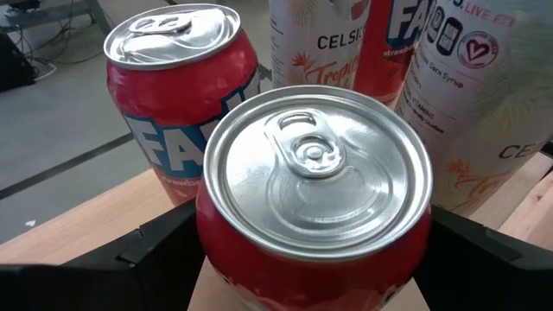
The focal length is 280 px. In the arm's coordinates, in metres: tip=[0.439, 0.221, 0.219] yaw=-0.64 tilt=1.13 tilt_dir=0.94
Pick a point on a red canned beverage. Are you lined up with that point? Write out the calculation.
Red canned beverage: pixel (314, 173)
Spot straight below the gripper: (304, 206)
Error right in the picture ≈ -0.001 m
Error up in the picture ≈ -0.019 m (measured parallel to the ground, though from here the point appears above the landing spot)
Picture right, in the arm's axes = (cos(yaw), sin(yaw)) = (cos(-0.64), sin(-0.64)) = (0.802, -0.597)
Picture up, in the arm's axes = (-sin(yaw), cos(yaw)) = (0.597, 0.802)
Move = error right × picture right + error up × picture up = -0.001 × (0.802, -0.597) + (-0.019) × (0.597, 0.802) = (-0.012, -0.015) m
New position = tip + move = (0.439, 0.221) + (-0.012, -0.015) = (0.427, 0.206) m
Length of the move = √((-0.012)² + (-0.015)²) = 0.019 m
Lined up (within 0.02 m)? 0.019 < 0.02, so yes
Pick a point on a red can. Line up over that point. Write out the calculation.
Red can: pixel (174, 78)
Spot straight below the gripper: (304, 206)
Error right in the picture ≈ -0.047 m
Error up in the picture ≈ 0.028 m
Picture right, in the arm's axes = (cos(yaw), sin(yaw)) = (cos(-0.64), sin(-0.64)) = (0.802, -0.597)
Picture up, in the arm's axes = (-sin(yaw), cos(yaw)) = (0.597, 0.802)
Move = error right × picture right + error up × picture up = -0.047 × (0.802, -0.597) + 0.028 × (0.597, 0.802) = (-0.021, 0.051) m
New position = tip + move = (0.439, 0.221) + (-0.021, 0.051) = (0.418, 0.272) m
Length of the move = √((-0.021)² + 0.051²) = 0.055 m
Lined up to begin with (within 0.02 m)? 0.055 ≥ 0.02, so no
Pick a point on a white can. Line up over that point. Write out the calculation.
White can: pixel (319, 43)
Spot straight below the gripper: (304, 206)
Error right in the picture ≈ 0.012 m
Error up in the picture ≈ 0.085 m
Picture right, in the arm's axes = (cos(yaw), sin(yaw)) = (cos(-0.64), sin(-0.64)) = (0.802, -0.597)
Picture up, in the arm's axes = (-sin(yaw), cos(yaw)) = (0.597, 0.802)
Move = error right × picture right + error up × picture up = 0.012 × (0.802, -0.597) + 0.085 × (0.597, 0.802) = (0.060, 0.061) m
New position = tip + move = (0.439, 0.221) + (0.060, 0.061) = (0.499, 0.282) m
Length of the move = √(0.060² + 0.061²) = 0.086 m
Lined up to begin with (within 0.02 m)? 0.086 ≥ 0.02, so no
